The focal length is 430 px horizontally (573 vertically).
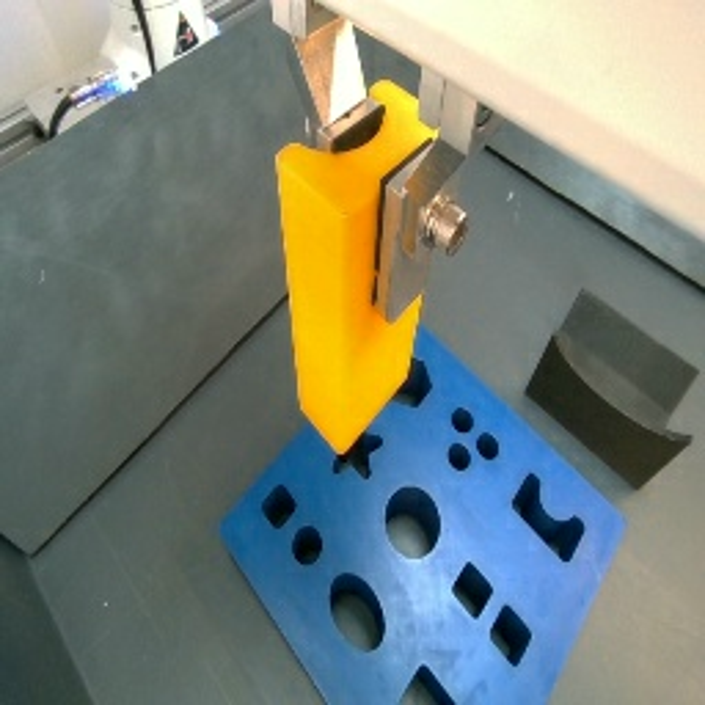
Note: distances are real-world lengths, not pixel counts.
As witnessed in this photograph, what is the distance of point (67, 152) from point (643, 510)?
2.568ft

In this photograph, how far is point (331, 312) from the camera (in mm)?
141

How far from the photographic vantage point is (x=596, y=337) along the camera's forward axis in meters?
0.452

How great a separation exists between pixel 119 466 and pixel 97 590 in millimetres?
83

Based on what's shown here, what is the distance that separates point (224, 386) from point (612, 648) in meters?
0.386

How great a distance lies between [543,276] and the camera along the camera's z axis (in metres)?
0.511

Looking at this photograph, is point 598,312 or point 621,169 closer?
point 621,169

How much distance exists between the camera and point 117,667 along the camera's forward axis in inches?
13.27

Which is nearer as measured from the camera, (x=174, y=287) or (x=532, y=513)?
(x=532, y=513)

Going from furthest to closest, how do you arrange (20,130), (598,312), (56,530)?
(20,130)
(598,312)
(56,530)

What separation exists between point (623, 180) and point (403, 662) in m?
0.290

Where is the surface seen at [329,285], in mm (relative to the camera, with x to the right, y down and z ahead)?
(-5, -16, 134)

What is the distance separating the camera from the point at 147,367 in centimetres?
45.6

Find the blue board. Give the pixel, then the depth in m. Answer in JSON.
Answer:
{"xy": [414, 524], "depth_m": 0.383}

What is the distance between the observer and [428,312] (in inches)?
19.23

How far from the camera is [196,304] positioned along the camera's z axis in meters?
0.494

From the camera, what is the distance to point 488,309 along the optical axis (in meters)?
0.490

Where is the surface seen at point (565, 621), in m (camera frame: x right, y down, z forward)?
(0.158, 0.142, 0.304)
